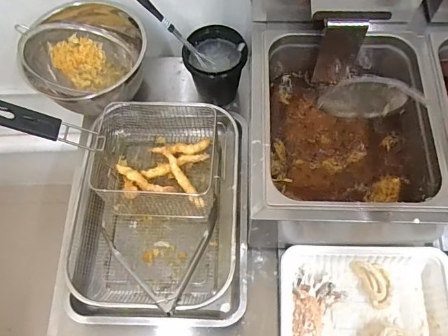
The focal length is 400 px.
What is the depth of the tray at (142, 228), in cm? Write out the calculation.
Endpoints: (155, 101), (155, 314)
True size ≈ 37.9 cm
Size in pixels = 314 - 101 = 213 px
Distance = focal length * true size / size in pixels = 400 * 37.9 / 213 = 71.2 cm
